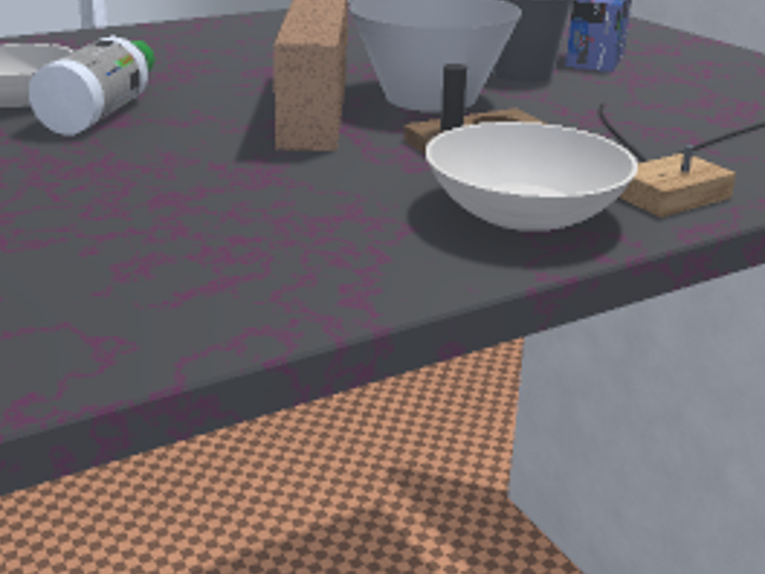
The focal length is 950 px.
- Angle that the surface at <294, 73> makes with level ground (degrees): 90 degrees
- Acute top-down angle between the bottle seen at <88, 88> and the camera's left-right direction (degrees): 77 degrees
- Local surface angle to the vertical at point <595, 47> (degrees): 0 degrees
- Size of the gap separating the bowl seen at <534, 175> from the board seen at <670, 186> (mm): 14 mm
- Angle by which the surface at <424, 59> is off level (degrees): 67 degrees
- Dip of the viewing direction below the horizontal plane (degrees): 28 degrees
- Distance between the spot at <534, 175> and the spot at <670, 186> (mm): 89 mm
